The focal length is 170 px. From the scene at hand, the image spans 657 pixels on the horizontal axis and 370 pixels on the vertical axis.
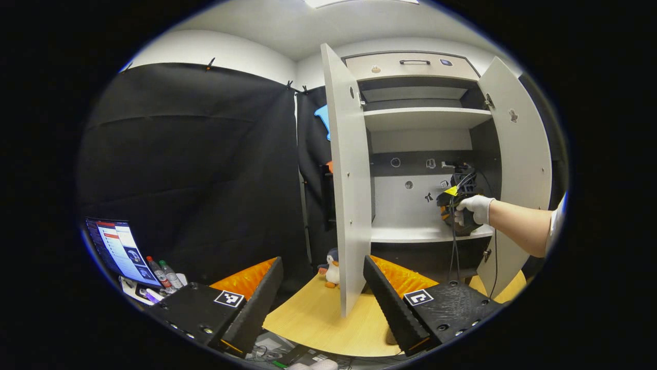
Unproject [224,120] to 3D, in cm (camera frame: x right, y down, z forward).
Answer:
(-55.3, -39.3, 68.6)

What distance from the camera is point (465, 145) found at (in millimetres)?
538

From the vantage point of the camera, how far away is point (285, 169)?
3.331 ft

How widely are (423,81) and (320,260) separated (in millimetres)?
1401

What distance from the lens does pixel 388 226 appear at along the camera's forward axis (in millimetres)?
585

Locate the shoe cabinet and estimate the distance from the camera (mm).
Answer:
(421, 153), 625 mm

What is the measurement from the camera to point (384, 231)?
531 millimetres

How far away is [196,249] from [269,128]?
0.89 metres

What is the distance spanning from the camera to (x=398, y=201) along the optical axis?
68.6 centimetres

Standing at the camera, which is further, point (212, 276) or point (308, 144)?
point (308, 144)

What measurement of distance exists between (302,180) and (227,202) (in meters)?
0.55

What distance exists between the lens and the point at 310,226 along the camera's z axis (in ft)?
3.84

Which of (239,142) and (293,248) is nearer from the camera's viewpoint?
(239,142)

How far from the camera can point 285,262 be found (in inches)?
38.54

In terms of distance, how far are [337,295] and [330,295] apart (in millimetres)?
28

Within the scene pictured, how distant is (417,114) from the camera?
423 millimetres

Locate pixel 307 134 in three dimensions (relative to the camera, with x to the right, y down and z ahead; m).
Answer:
(-0.147, -0.402, 1.092)

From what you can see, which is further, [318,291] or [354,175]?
[318,291]
